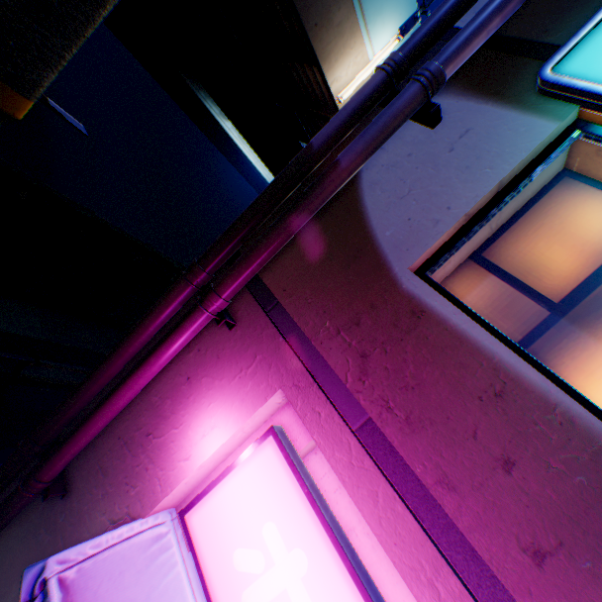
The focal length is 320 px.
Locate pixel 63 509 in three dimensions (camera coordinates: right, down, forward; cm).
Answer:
(-240, 211, 319)

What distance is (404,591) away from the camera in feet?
7.09

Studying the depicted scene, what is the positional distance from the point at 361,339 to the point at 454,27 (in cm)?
315

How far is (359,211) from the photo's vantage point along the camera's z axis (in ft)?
9.21

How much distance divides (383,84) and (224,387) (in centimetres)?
299

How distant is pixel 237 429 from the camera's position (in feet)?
8.52

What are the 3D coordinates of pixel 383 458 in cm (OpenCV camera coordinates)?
(53, 102, 203)

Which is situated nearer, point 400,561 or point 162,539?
point 400,561

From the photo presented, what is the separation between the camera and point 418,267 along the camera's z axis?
2.50 m

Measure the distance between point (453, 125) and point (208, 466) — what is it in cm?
360

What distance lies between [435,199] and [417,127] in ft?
2.69

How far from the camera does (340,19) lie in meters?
6.37

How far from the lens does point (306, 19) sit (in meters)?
6.05

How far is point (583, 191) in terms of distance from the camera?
8.58ft

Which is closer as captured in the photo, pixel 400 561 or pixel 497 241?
pixel 400 561

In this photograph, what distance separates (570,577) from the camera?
149 cm

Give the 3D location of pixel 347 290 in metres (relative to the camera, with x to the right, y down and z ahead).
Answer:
(0.38, -0.08, 2.58)

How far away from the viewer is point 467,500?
1761 mm

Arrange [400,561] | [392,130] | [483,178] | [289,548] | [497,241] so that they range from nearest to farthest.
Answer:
[400,561], [289,548], [483,178], [392,130], [497,241]

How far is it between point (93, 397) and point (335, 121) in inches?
141

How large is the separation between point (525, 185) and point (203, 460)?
11.5ft

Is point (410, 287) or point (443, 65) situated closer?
point (410, 287)

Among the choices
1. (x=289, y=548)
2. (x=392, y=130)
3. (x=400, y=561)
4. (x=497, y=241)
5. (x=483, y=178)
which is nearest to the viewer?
(x=400, y=561)
